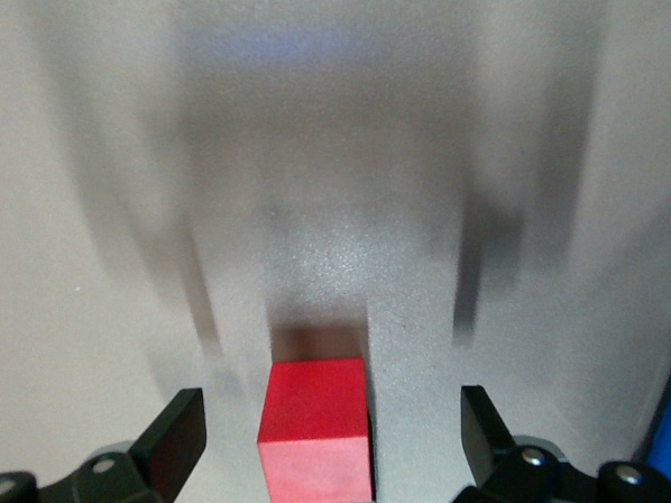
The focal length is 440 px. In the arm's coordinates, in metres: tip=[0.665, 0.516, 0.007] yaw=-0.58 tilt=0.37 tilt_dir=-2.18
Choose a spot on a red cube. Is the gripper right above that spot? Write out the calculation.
Red cube: at (315, 424)
Spot straight below the gripper: (332, 393)
Error right in the image ~ -0.004 m
Error up in the image ~ 0.013 m, after correcting for the viewing angle (in raw pixels, the point is below the landing spot)
Image right, in the arm's axes = (cos(yaw), sin(yaw)) = (cos(-0.58), sin(-0.58)) = (0.836, -0.548)
Image up, in the arm's axes = (-sin(yaw), cos(yaw)) = (0.548, 0.836)
Move = error right * image right + error up * image up = -0.004 * (0.836, -0.548) + 0.013 * (0.548, 0.836) = (0.004, 0.013) m
Target = tip + move = (0.665, 0.516) + (0.004, 0.013) = (0.669, 0.529) m
Distance to move = sqrt(0.004**2 + 0.013**2) = 0.014 m
Lined up (within 0.02 m)? 0.014 < 0.02, so yes
